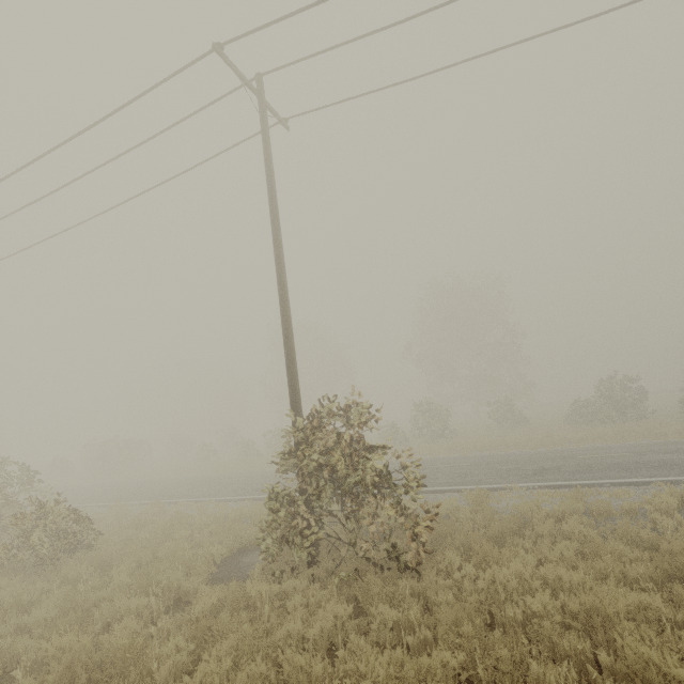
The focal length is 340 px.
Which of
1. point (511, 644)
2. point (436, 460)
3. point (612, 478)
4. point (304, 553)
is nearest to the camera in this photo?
point (511, 644)

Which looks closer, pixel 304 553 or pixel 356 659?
pixel 356 659

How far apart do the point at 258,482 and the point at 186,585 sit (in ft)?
34.4

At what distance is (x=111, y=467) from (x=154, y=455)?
25.8 metres

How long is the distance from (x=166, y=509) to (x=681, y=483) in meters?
18.2

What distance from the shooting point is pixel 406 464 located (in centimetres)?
785

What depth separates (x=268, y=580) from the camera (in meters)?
7.34

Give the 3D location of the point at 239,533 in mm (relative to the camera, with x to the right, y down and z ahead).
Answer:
(-2947, 5539, 9875)

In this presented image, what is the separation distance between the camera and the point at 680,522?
708cm

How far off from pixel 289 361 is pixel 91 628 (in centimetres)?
579

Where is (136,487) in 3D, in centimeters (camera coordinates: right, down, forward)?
(-1262, 895, 2098)

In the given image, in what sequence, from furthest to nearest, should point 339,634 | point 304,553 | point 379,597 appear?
point 304,553 → point 379,597 → point 339,634

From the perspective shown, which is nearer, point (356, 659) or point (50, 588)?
point (356, 659)

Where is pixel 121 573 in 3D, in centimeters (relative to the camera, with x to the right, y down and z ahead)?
(-463, 485, 717)

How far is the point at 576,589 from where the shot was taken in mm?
5398

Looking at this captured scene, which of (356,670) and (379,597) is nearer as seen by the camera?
(356,670)

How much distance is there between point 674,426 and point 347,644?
21.7 metres

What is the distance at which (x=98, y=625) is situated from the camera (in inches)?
235

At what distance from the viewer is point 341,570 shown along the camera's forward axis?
6.28 metres
